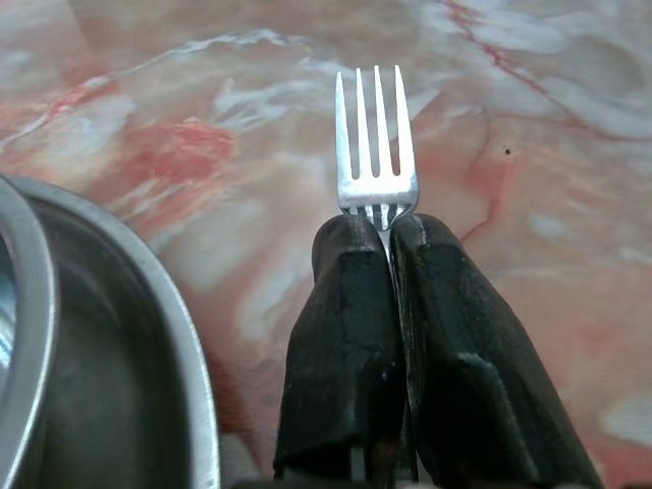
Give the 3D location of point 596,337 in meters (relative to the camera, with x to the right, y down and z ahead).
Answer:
(0.081, 0.029, 0.119)

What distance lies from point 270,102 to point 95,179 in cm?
8.6

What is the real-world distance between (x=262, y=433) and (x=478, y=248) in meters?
0.091

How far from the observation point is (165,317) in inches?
3.61

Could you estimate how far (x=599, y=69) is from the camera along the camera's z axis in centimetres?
21.8

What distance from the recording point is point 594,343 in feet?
0.386

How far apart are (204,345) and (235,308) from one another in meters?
0.014

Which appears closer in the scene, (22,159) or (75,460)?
(75,460)

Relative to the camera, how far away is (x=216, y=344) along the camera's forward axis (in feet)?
0.384

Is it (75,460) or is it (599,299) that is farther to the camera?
(599,299)

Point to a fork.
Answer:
(379,191)

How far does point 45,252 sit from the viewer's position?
0.078 m

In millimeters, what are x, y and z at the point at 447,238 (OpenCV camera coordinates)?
(25, 0, 81)

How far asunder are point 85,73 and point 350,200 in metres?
0.182

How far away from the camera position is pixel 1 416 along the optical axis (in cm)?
6.2

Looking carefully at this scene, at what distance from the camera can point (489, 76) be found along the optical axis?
0.211m

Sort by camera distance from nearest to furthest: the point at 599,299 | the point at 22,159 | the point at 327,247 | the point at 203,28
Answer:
1. the point at 327,247
2. the point at 599,299
3. the point at 22,159
4. the point at 203,28

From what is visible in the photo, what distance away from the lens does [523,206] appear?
0.152 m
